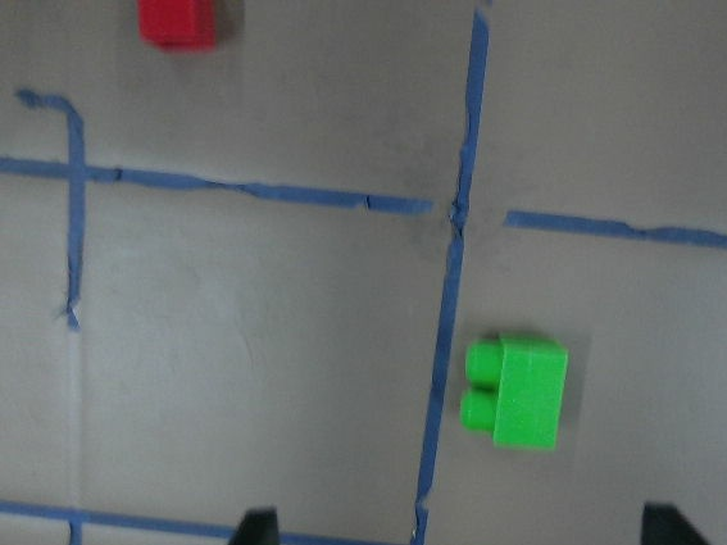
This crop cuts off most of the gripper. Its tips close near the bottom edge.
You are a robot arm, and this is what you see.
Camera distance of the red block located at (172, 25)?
About 32.3 centimeters from the camera.

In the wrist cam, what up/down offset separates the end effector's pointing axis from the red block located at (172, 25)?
Estimate: 19.2 centimeters up.

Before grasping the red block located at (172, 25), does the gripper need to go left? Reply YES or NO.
YES.

